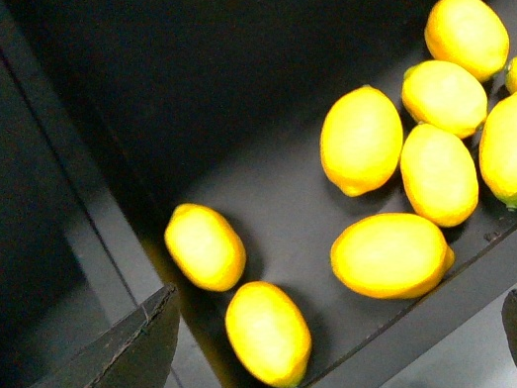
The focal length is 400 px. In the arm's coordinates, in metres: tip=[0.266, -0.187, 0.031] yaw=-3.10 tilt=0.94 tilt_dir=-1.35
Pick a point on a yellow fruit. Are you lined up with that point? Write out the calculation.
Yellow fruit: at (362, 131)
Going straight down, the gripper lands at: (381, 346)
Error right in the picture: about -0.005 m
Error up in the picture: about 0.152 m
Picture right, in the arm's axes = (cos(yaw), sin(yaw)) = (cos(-3.10), sin(-3.10)) = (-0.999, -0.042)
Picture up, in the arm's axes = (-sin(yaw), cos(yaw)) = (0.042, -0.999)
Move = error right * picture right + error up * picture up = -0.005 * (-0.999, -0.042) + 0.152 * (0.042, -0.999) = (0.011, -0.152) m
Target = tip + move = (0.266, -0.187) + (0.011, -0.152) = (0.277, -0.339) m
Length of the move = sqrt(0.011^2 + (-0.152)^2) = 0.152 m
Lined up (within 0.02 m)? 0.152 >= 0.02, so no
